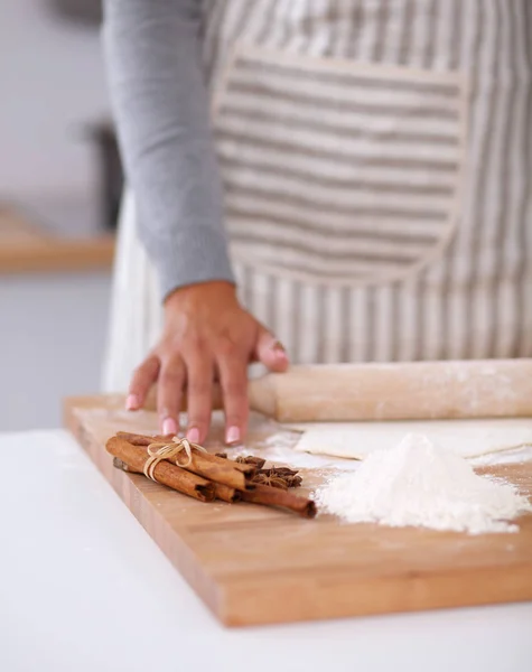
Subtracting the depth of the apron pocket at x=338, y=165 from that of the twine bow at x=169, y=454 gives -0.357 m.
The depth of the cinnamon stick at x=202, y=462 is 0.883 m.
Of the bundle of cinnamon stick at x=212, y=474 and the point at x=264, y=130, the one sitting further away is the point at x=264, y=130.
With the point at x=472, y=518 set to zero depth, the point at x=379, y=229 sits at 0.443 m.
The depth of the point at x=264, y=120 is 1.262 m.
